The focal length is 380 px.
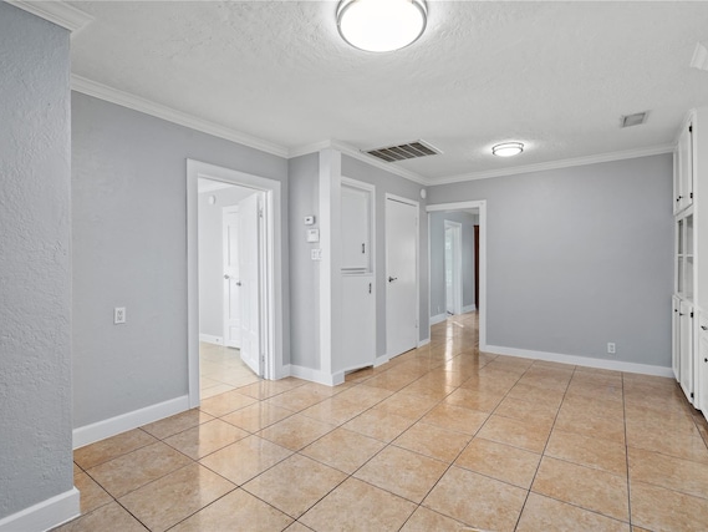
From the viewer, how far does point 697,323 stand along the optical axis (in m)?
2.79

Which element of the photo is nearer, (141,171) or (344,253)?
(141,171)

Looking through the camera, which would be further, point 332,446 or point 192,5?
point 332,446

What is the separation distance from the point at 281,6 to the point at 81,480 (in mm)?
2753

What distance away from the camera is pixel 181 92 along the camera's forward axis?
2.73m

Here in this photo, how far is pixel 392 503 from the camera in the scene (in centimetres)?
194

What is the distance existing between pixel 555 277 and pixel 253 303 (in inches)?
142

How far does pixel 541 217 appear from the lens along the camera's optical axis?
466 cm

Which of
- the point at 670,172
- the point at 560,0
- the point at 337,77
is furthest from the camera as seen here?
the point at 670,172

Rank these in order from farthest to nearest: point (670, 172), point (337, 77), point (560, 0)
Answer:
point (670, 172) > point (337, 77) > point (560, 0)

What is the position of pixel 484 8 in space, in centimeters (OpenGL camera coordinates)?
(62, 122, -179)

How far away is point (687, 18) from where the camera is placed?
1.84 metres

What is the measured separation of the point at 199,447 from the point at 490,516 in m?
1.84

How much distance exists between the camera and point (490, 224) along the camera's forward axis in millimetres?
5015

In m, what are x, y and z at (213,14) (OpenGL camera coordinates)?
(-0.69, 1.23, -1.88)

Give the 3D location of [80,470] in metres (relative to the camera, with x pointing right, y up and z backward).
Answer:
(-1.62, -1.21, -2.29)

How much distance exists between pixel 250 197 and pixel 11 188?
2516 millimetres

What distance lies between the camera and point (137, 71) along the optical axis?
2.44 metres

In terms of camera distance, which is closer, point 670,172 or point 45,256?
point 45,256

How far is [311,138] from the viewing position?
147 inches

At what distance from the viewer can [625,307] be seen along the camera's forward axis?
13.6 ft

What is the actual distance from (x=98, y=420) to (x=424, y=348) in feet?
12.8

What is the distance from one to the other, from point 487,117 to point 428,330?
11.1ft
